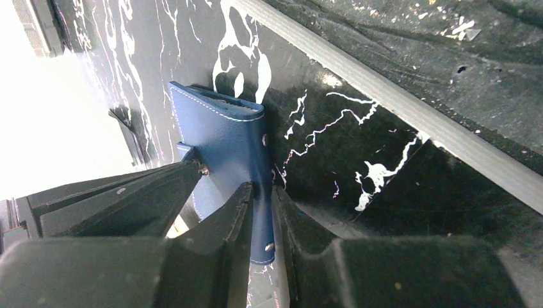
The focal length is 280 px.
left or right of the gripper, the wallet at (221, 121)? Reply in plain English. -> Relative to my fingers, the wallet at (221, 121) is on my left.
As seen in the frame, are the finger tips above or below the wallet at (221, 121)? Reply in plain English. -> The finger tips appear below the wallet at (221, 121) in the frame.
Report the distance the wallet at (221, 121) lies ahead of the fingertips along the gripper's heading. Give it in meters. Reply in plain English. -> Ignoring sideways offset, the wallet at (221, 121) is ahead of the fingertips along the gripper's pointing direction by 0.017 m.
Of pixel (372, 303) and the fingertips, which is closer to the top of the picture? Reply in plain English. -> The fingertips are closer to the top edge than pixel (372, 303).
